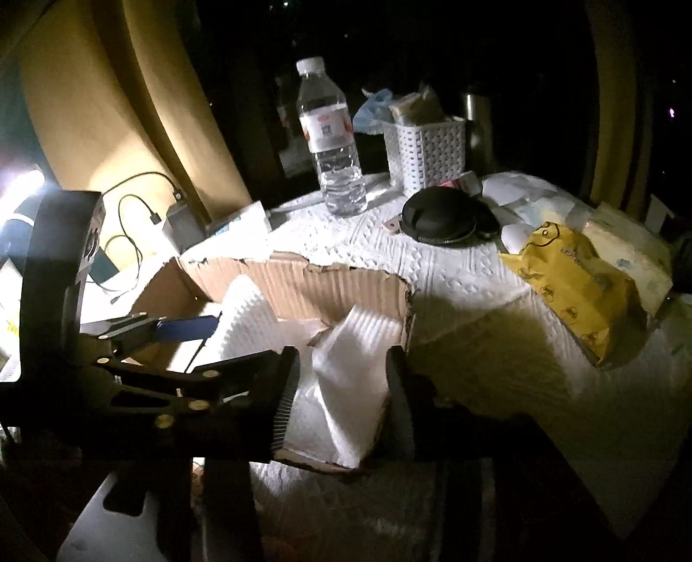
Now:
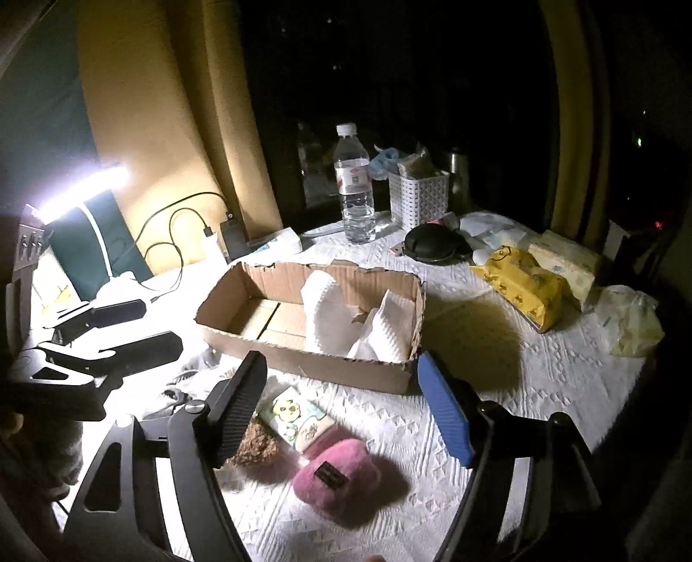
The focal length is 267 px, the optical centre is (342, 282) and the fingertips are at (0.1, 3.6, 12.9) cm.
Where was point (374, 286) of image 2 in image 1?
[337, 293]
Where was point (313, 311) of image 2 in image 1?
[220, 345]
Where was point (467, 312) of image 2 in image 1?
[492, 328]
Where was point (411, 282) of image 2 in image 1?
[395, 288]
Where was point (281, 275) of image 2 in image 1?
[217, 273]
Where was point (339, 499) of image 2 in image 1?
out of view
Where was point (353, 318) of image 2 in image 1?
[309, 339]
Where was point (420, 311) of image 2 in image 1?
[403, 339]
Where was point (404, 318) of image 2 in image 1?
[377, 350]
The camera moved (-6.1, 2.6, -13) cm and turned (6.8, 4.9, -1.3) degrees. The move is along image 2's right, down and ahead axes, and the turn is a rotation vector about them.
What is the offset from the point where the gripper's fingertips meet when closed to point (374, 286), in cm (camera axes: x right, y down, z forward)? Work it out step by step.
Same point in image 1: (337, 293)
Lens distortion: small
Without the rotation = (337, 293) rotated by (-6.8, -4.9, 1.3) degrees = (313, 325)
Parallax in x = 313 - 374 = -61 px
Pixels from centre = 313 - 342 = -29 px
Depth = (focal length · move right - pixels from centre · move ahead) / parallax = (267 · (-6.1) - (-29) · (-13)) / (-61) = (-1628.7 - 377) / (-61) = -2005.7 / (-61) = 32.9 cm
Right of the camera = (x - centre x) · depth / focal length = (374 - 342) · 32.9 / 267 = 3.9 cm
Down from the camera = (y - centre y) · depth / focal length = (286 - 282) · 32.9 / 267 = 0.5 cm
From the fingertips = (right, down, depth) - fingertips = (3.9, 0.5, 32.9) - (0.1, 3.6, 12.9) = (3.8, -3.1, 20.0) cm
Would closing now pinch that exact spot? no
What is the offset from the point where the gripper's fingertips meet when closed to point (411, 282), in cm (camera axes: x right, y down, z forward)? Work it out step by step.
Same point in image 1: (395, 288)
Lens distortion: small
Without the rotation = (395, 288) rotated by (-6.8, -4.9, 1.3) degrees = (371, 321)
Parallax in x = 371 - 411 = -40 px
Pixels from centre = 371 - 342 = 29 px
Depth = (focal length · move right - pixels from centre · move ahead) / parallax = (267 · (-6.1) - 29 · (-13)) / (-40) = (-1628.7 - (-377)) / (-40) = -1251.7 / (-40) = 31.3 cm
Right of the camera ≈ 8.3 cm
Down from the camera ≈ 0.0 cm
From the fingertips = (right, down, depth) - fingertips = (8.3, 0.0, 31.3) - (0.1, 3.6, 12.9) = (8.2, -3.6, 18.4) cm
Would closing now pinch that exact spot? no
